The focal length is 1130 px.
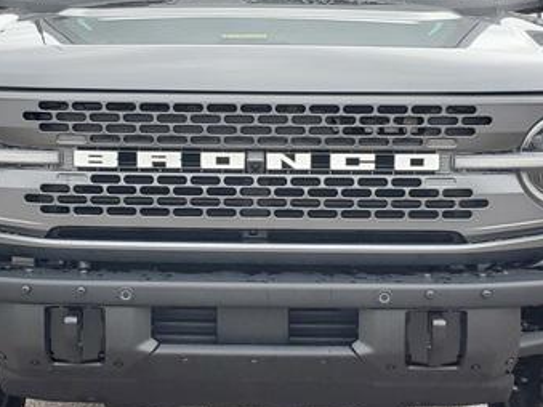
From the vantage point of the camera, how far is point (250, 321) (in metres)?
2.64

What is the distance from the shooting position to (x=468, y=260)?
2687 millimetres

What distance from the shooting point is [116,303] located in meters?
2.61

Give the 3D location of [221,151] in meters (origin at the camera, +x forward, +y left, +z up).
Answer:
(2.65, 0.12, 0.12)

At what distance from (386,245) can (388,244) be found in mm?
26

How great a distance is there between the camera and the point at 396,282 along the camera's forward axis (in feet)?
8.61

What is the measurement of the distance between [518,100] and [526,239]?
33 centimetres

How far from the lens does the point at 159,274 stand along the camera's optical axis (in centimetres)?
268

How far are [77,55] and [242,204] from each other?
0.56 m

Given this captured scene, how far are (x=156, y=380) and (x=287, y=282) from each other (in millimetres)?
399

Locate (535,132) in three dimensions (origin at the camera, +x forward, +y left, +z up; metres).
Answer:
(2.71, -0.63, 0.17)

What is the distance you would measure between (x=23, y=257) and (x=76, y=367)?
0.96ft

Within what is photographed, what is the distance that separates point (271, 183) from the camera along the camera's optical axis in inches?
104

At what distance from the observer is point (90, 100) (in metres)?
2.64

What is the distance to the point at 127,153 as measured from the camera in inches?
104

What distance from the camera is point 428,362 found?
2691 mm

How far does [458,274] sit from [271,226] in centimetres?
46

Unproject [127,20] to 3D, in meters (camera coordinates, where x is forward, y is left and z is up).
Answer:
(3.28, 0.42, 0.53)
